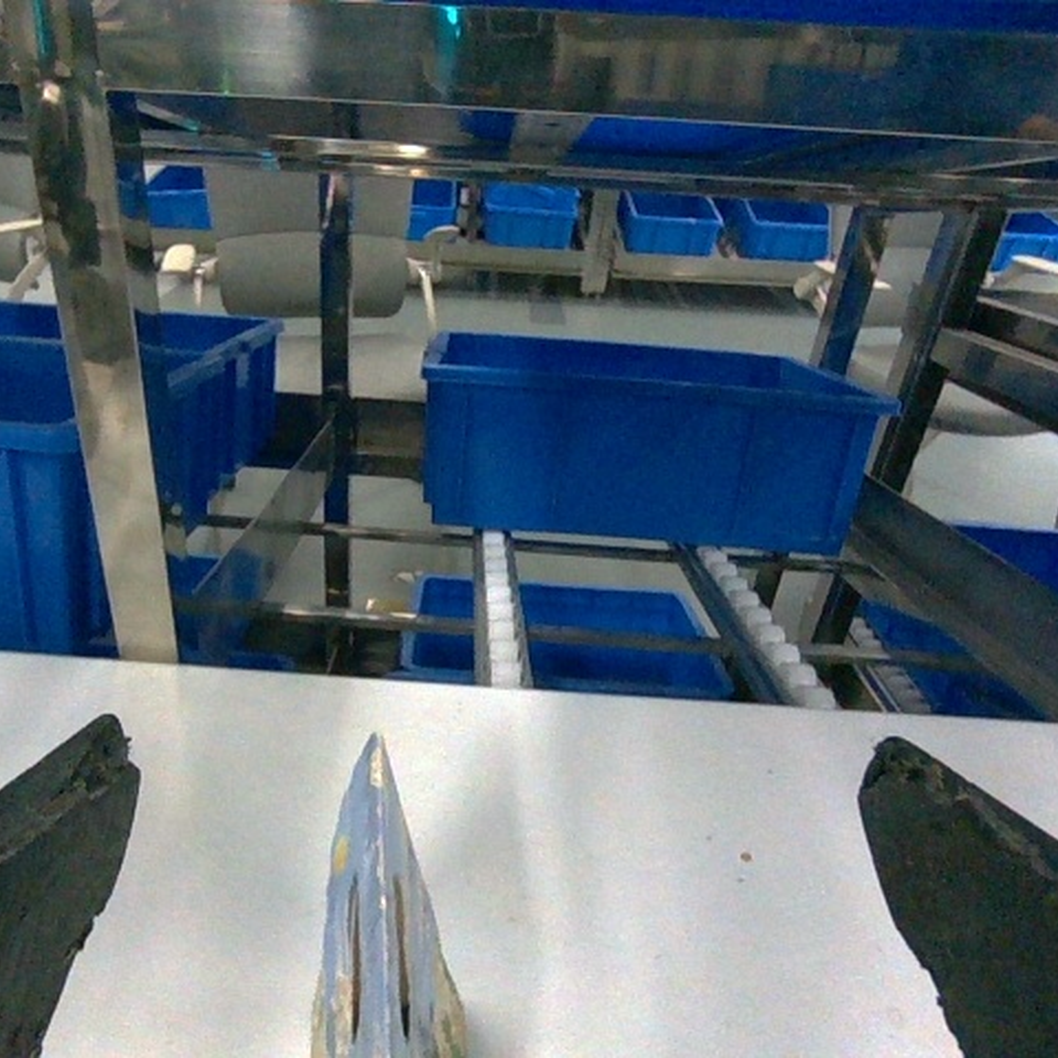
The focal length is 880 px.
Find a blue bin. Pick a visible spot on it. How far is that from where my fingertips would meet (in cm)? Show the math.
Where the fingertips would meet: pixel (505, 750), depth: about 10.1 cm
Blue bin: pixel (763, 452), depth: about 88.2 cm
Forward = object depth - fingertip depth = 88.2 - 10.1 = 78.1 cm
Right of the fingertips: about 32.8 cm
Down from the fingertips: about -12.1 cm
Straight-line distance = sqrt(forward^2 + right^2 + down^2) = sqrt(78.1^2 + 32.8^2 + (-12.1)^2) = 85.6 cm
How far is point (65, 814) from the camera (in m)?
0.081
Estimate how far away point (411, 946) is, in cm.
25.4
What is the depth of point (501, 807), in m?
0.454
